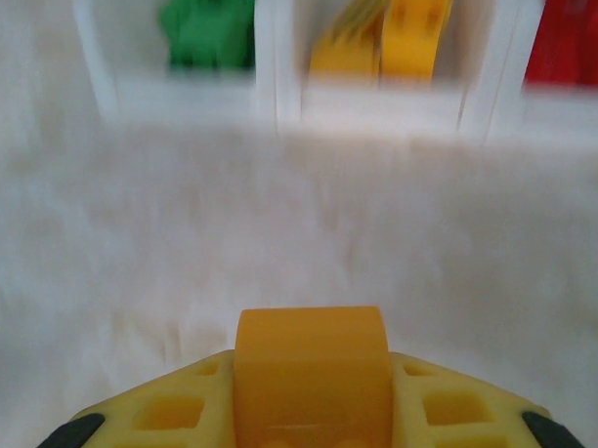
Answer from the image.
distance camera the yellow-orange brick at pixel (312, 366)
The depth of the yellow-orange brick at pixel (312, 366) is 0.076 m.

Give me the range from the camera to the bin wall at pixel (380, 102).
The bin wall at pixel (380, 102) is at a depth of 0.216 m.

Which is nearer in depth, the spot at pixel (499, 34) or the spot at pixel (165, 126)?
Of the spot at pixel (499, 34) and the spot at pixel (165, 126), the shallower in depth is the spot at pixel (499, 34).

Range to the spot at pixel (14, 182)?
The distance from the camera to the spot at pixel (14, 182) is 0.282 m.

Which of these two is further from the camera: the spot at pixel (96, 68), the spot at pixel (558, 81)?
Comparing the spot at pixel (96, 68) with the spot at pixel (558, 81), the object at greater depth is the spot at pixel (96, 68).

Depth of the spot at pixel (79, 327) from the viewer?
The spot at pixel (79, 327) has a depth from the camera of 0.235 m.

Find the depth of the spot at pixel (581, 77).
The image puts the spot at pixel (581, 77) at a depth of 0.212 m.

